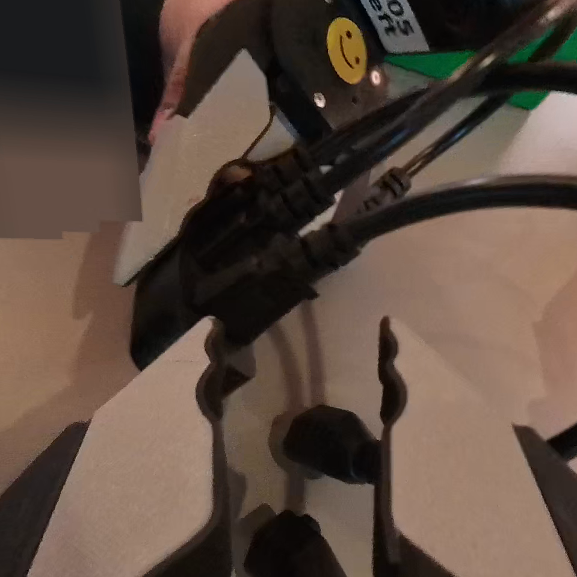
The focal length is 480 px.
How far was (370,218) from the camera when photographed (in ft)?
0.511

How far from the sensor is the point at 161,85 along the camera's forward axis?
28.5cm

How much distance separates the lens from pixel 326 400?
9.80 inches

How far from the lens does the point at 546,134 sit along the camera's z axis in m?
0.456

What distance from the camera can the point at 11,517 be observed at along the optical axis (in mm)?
70

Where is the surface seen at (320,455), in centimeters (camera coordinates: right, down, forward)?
(1.4, 7.4, 19.9)

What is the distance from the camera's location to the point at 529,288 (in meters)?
0.338

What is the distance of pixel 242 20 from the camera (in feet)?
0.671

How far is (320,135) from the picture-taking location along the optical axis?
23.4cm

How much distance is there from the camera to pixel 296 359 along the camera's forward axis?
0.849 feet
